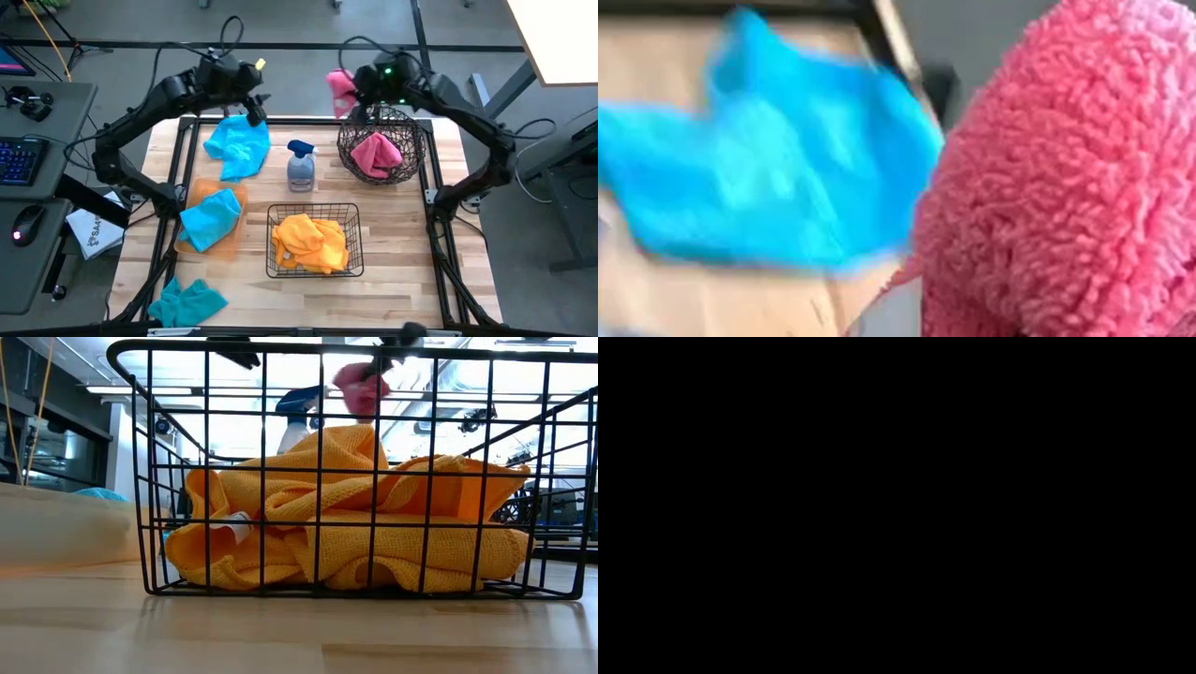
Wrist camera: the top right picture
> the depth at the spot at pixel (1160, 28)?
Approximately 0.097 m.
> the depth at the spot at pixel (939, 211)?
Approximately 0.107 m.
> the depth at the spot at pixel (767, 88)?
Approximately 0.592 m.
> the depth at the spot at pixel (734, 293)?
Approximately 0.496 m.
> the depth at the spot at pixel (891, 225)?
Approximately 0.542 m.
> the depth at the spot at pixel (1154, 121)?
Approximately 0.090 m.
